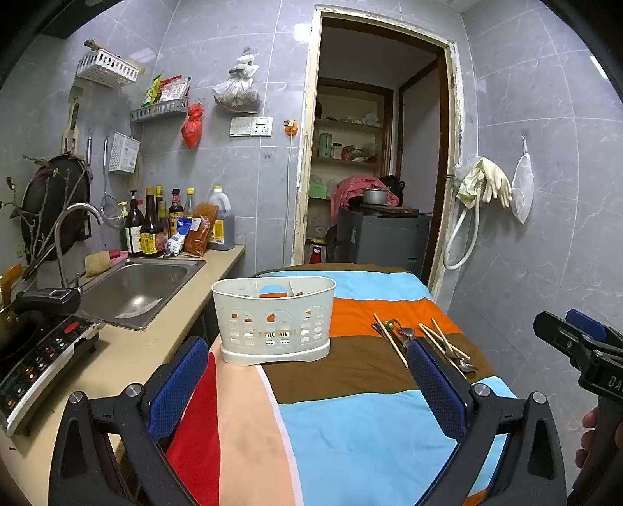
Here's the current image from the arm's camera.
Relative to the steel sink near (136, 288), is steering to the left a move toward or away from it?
toward
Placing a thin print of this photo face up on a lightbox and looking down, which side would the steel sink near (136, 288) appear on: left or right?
left
